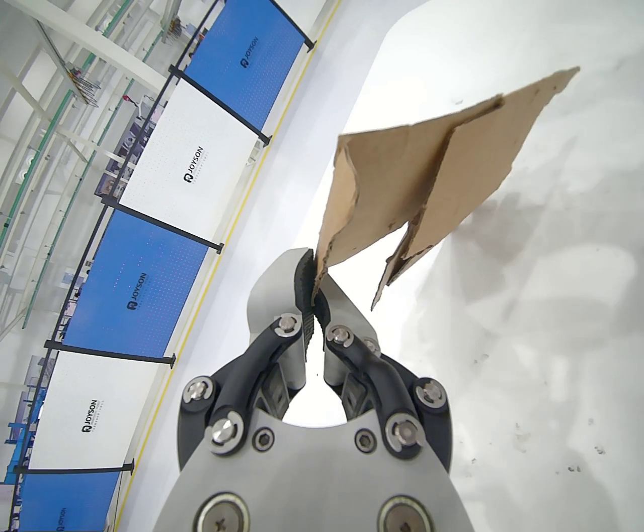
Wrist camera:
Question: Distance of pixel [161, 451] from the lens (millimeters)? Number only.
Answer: 1999

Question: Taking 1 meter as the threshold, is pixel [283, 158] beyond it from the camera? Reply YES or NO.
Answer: YES

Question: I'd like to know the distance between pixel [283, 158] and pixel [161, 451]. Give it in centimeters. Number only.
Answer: 286.4

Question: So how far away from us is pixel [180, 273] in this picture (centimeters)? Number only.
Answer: 251.1

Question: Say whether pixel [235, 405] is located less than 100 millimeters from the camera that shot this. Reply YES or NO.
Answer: YES

